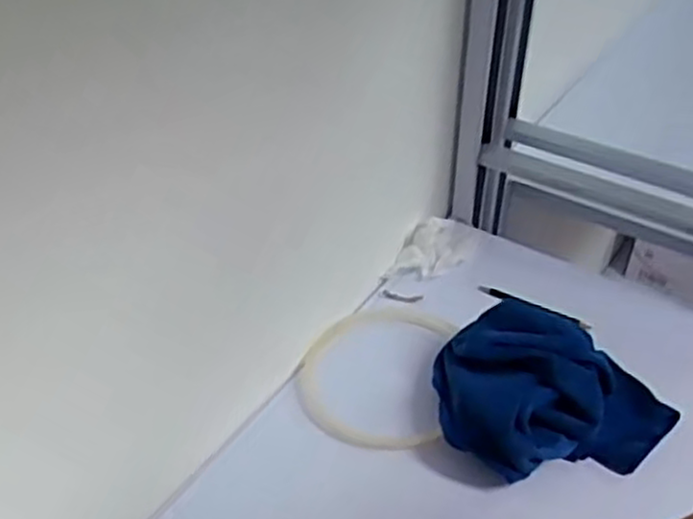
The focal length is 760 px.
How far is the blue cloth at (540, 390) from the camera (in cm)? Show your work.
Endpoints: (465, 326), (632, 473)
True size ≈ 21.3 cm
Size in the image = √((632 − 465)² + (473 − 326)²) = 222 px
Depth = focal length × true size ÷ size in the image = 760 × 21.3 ÷ 222 = 72.9 cm
